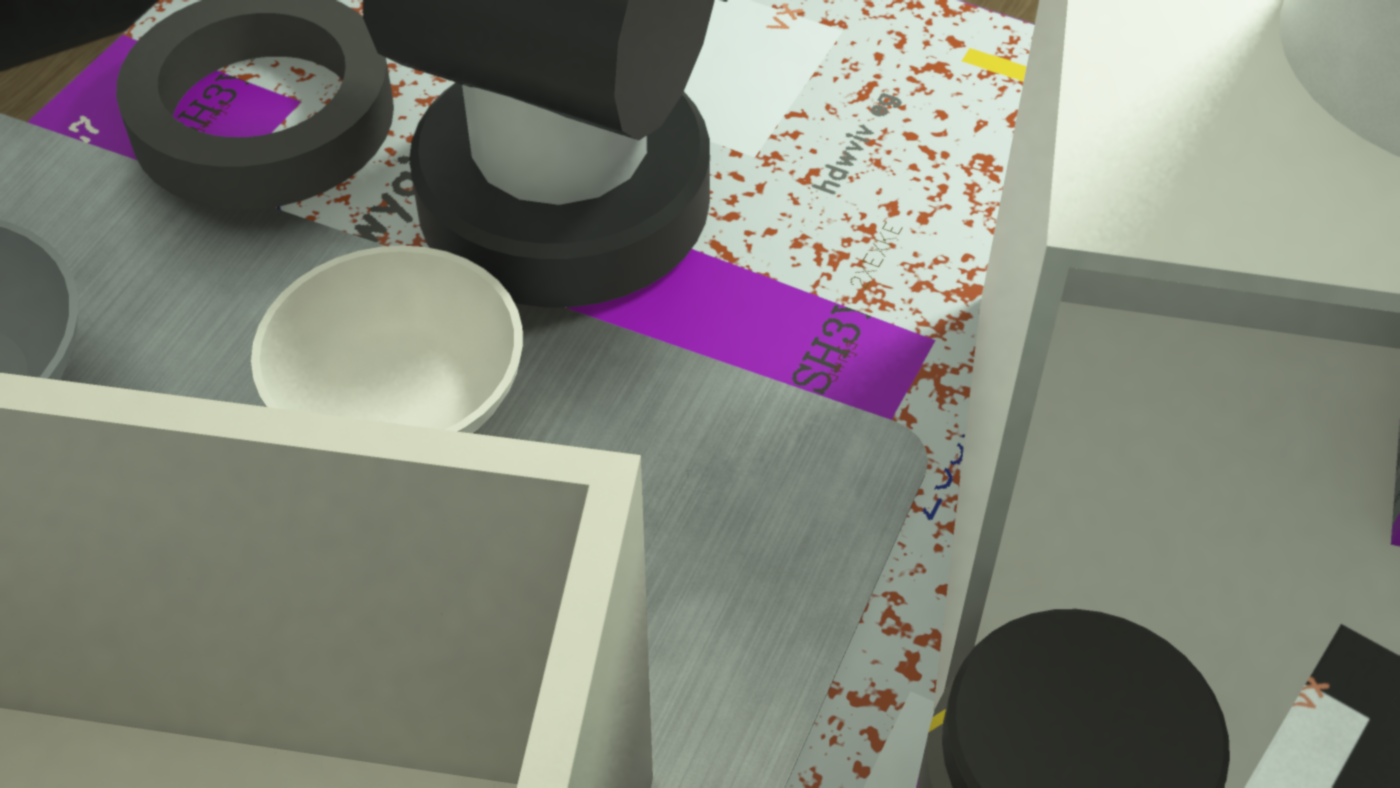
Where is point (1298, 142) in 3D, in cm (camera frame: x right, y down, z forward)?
(13.3, -5.6, 38.9)

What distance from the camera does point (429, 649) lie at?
48.6 cm

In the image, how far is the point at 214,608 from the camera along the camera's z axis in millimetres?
487

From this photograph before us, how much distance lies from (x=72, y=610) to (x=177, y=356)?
173 mm

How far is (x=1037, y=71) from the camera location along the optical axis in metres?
0.51

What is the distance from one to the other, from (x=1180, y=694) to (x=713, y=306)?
0.28 m

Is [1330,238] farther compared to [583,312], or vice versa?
[583,312]

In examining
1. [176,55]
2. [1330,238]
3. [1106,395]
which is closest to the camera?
[1330,238]

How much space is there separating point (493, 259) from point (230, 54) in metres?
0.19

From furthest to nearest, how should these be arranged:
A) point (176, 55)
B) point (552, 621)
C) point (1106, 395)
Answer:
point (176, 55)
point (1106, 395)
point (552, 621)

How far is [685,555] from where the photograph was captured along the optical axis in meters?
0.60

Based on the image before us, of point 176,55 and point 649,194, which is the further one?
point 176,55

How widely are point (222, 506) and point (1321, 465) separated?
384 mm

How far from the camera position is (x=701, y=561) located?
0.60m

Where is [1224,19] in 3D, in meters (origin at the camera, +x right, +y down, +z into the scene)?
(0.124, -0.089, 0.415)

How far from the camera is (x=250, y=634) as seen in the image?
49.5cm

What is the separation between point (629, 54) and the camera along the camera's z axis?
0.58 meters

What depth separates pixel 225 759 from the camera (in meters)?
0.55

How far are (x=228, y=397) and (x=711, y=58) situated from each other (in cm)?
26.0

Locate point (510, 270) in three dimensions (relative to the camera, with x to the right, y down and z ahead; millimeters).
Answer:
(-71, -46, 653)

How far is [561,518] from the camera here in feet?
1.39

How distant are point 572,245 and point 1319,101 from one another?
0.31m
